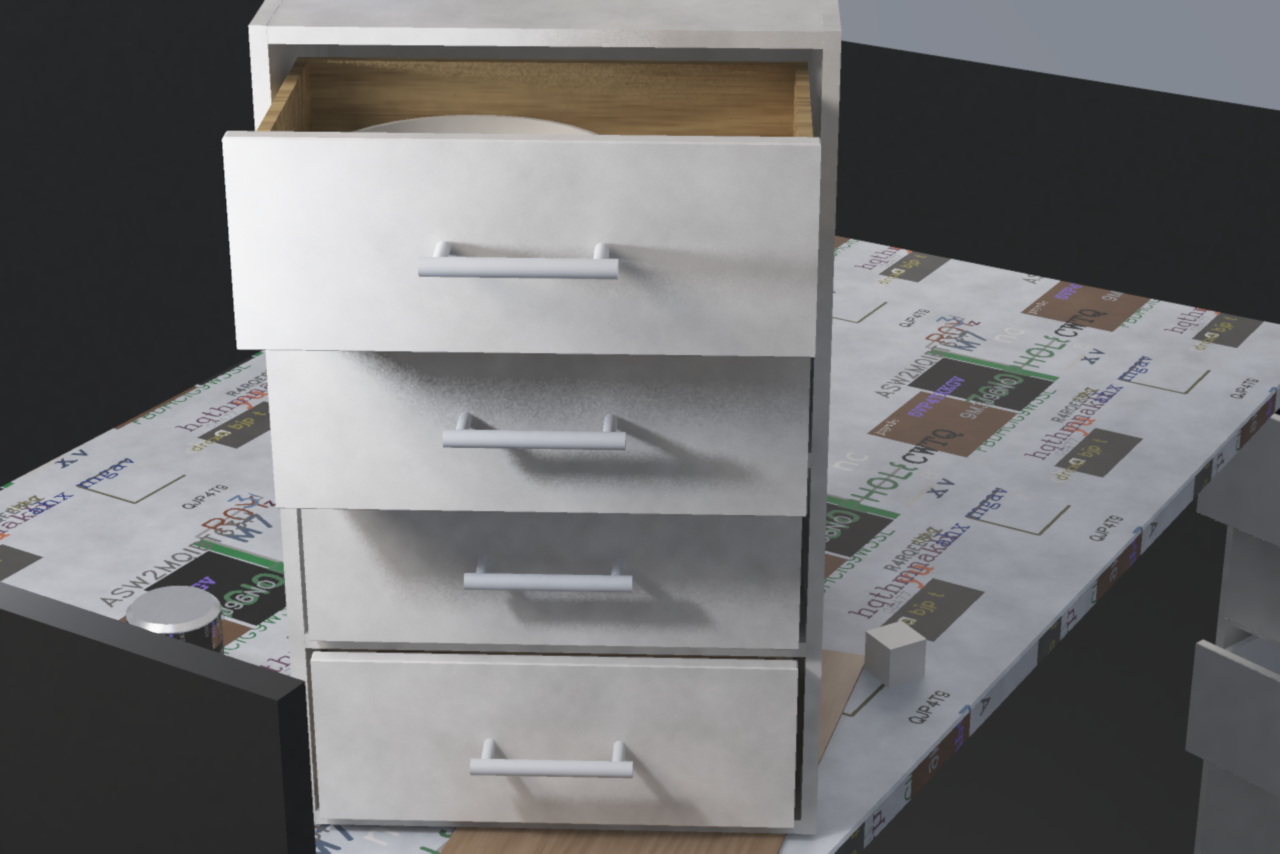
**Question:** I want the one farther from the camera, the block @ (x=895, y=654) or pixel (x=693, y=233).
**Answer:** block @ (x=895, y=654)

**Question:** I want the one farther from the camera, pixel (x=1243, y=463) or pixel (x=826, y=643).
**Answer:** pixel (x=1243, y=463)

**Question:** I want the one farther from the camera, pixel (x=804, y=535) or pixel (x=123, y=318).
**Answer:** pixel (x=123, y=318)

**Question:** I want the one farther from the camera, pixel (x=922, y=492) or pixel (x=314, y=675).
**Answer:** pixel (x=922, y=492)

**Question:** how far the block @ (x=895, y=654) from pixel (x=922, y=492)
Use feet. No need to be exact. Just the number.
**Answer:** 1

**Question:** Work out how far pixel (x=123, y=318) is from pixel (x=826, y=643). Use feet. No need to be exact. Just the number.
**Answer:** 10

